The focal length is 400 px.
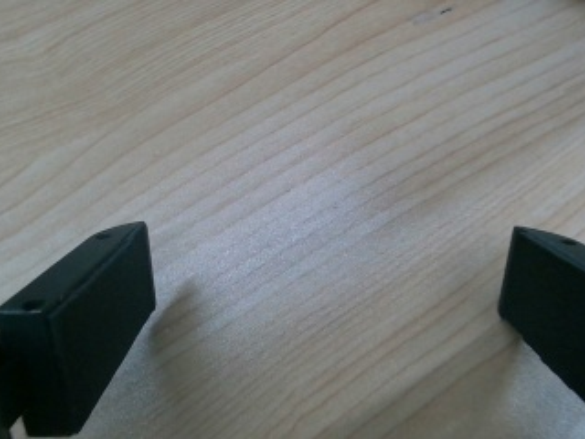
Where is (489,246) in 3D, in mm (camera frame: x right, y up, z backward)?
(53, -7, -107)

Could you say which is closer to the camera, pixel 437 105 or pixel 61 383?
pixel 61 383

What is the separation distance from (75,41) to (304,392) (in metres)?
0.149

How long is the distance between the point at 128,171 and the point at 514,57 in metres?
0.134

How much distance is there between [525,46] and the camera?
138 millimetres

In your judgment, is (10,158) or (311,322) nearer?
(311,322)

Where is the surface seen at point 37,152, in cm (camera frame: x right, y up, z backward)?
(-8.3, 2.2, -12.7)

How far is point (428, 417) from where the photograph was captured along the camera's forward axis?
0.089 meters

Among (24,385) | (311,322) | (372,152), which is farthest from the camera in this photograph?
(372,152)

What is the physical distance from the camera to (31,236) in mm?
113

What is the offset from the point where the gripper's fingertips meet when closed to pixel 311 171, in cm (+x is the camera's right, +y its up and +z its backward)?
(-0.2, 2.2, -0.6)

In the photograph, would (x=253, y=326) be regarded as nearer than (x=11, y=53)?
Yes

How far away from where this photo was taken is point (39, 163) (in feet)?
0.409

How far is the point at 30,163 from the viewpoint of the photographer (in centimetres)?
12.5

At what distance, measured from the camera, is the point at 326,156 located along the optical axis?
0.122m

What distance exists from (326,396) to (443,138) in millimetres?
82

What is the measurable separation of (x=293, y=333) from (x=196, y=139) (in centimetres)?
6.8

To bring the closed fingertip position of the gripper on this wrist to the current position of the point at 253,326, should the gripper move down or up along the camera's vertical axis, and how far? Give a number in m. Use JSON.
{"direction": "down", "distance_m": 0.019}

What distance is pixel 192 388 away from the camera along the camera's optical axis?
0.094 meters

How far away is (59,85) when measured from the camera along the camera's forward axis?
0.139 meters

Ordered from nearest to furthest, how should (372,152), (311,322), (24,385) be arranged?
1. (24,385)
2. (311,322)
3. (372,152)

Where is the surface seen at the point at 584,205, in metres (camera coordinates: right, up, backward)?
(0.081, 0.004, -0.111)

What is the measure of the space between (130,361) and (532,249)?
0.307 ft

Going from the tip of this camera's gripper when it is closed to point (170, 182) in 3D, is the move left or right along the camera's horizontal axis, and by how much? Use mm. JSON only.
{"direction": "left", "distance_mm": 45}

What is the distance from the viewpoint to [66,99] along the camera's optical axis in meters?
0.136

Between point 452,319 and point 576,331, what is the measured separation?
0.031 metres

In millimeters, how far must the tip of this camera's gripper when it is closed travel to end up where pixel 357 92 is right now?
55
